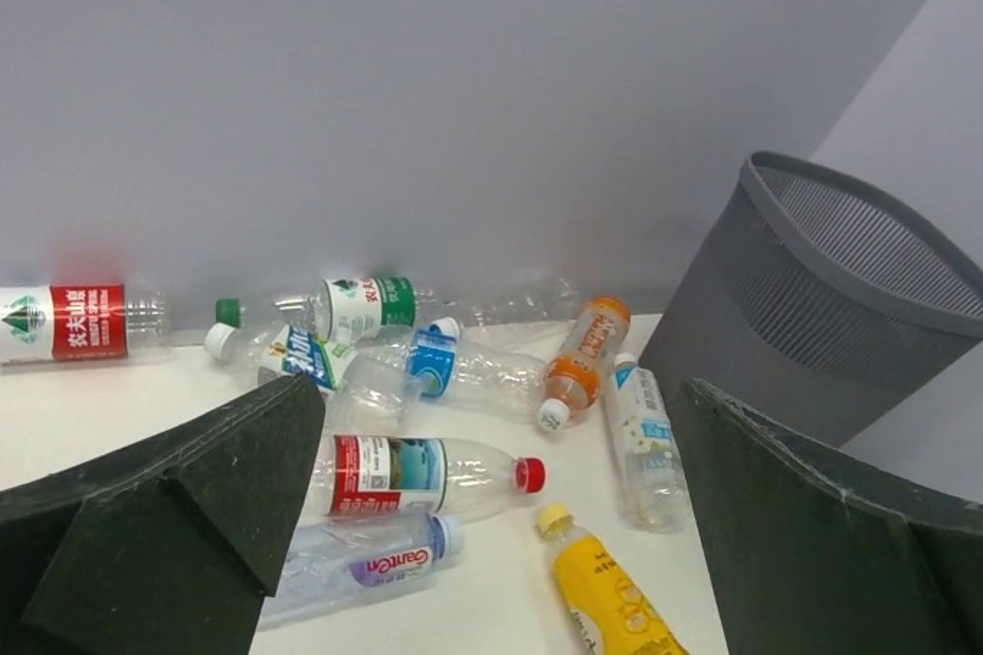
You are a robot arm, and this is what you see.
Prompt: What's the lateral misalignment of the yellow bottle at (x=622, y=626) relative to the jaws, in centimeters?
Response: Right by 8.6cm.

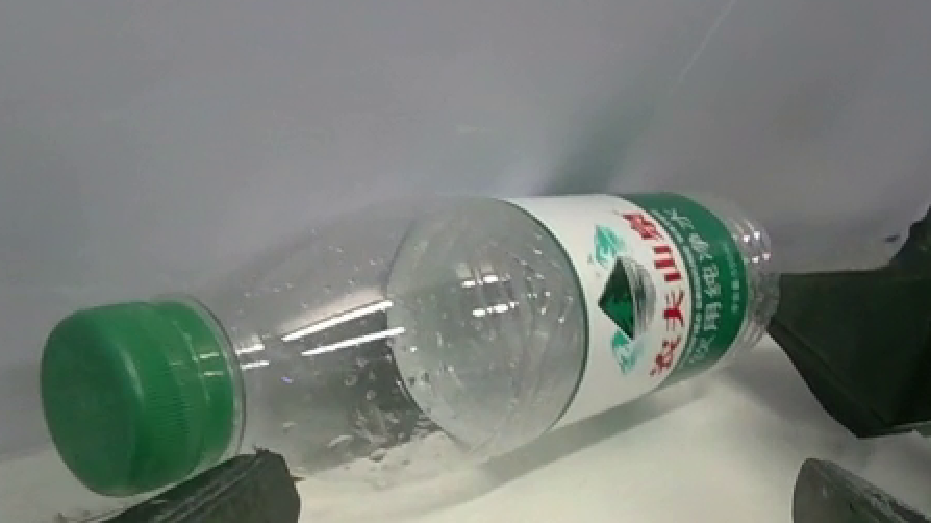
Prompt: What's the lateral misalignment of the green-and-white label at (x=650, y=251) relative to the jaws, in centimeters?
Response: Right by 2.5cm.

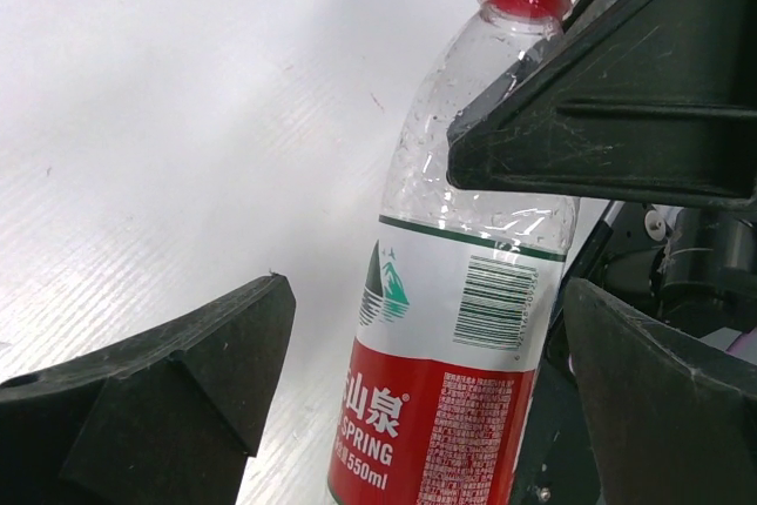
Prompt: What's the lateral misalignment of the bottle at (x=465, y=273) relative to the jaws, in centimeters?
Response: Right by 1.1cm.

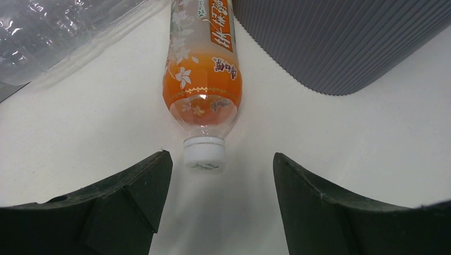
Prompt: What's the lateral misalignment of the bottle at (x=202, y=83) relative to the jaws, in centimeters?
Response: Left by 1.4cm.

